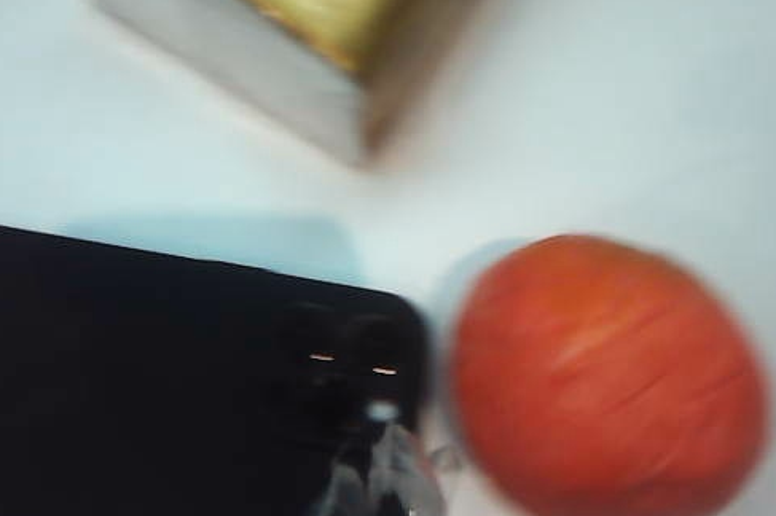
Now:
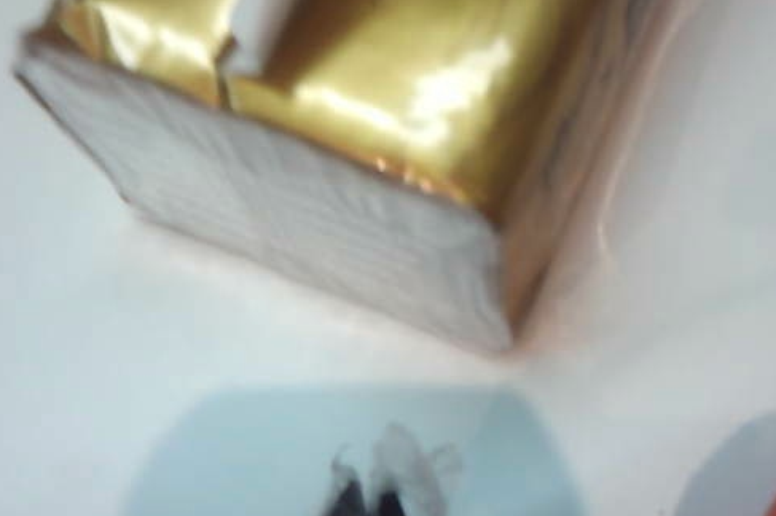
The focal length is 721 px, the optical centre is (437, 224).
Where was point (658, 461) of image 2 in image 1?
[435, 247]
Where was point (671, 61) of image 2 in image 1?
out of view
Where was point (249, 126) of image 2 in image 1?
out of view
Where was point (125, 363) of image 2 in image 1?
[77, 117]
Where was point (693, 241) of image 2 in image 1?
[498, 115]
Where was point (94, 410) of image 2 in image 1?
[53, 146]
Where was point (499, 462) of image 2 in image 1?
[335, 231]
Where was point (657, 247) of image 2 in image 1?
[473, 114]
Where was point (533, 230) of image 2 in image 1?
[382, 87]
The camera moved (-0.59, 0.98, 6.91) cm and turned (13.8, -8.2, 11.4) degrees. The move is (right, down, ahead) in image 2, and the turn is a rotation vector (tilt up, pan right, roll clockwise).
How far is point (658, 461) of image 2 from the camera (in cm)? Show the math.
In image 1: (435, 247)
Lens distortion: small
With the camera's turn undone = (435, 247) rotated by (-13.8, 8.2, -11.4) degrees = (563, 415)
Parallax in x = 563 - 658 = -95 px
Pixels from centre = 563 - 437 = 126 px
Depth = (focal length · move right - pixels from centre · move ahead) / parallax = (721 · (-0.59) - 126 · 6.91) / (-95) = (-425.39 - 870.66) / (-95) = -1296.05 / (-95) = 13.6 cm
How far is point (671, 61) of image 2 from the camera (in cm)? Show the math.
In image 1: out of view, so can't triangulate
Depth ≈ 18.3 cm
